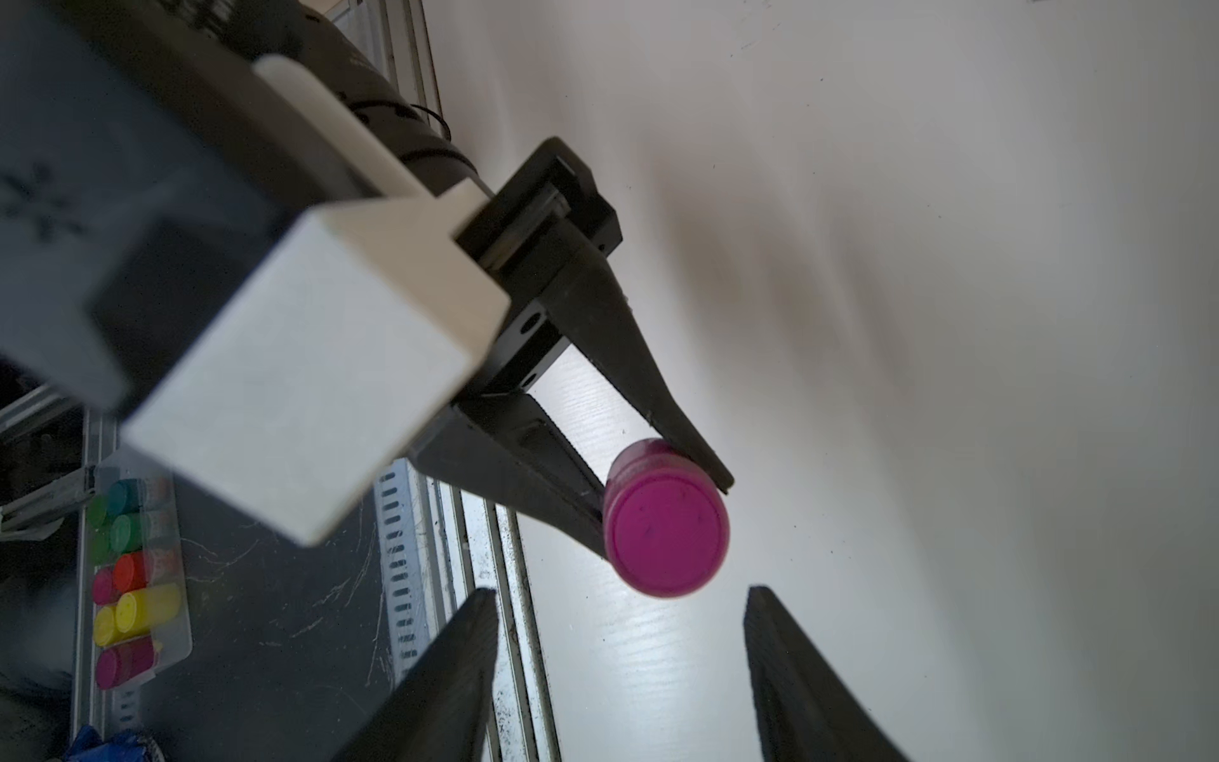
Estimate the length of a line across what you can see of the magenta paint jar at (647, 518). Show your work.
Actual size ≈ 3.4 cm
Opposite edges: (603, 518), (728, 518)
Size in the image = 728 − 603 = 125 px
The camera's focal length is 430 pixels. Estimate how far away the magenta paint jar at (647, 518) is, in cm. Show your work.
Depth = focal length × actual size / size in the image = 430 × 3.4 / 125 = 11.7 cm
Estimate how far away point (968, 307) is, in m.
0.247
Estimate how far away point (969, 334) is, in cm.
24.5
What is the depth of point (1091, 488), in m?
0.220
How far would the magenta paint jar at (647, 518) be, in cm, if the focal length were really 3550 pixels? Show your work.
Depth = focal length × actual size / size in the image = 3550 × 3.4 / 125 = 96.6 cm
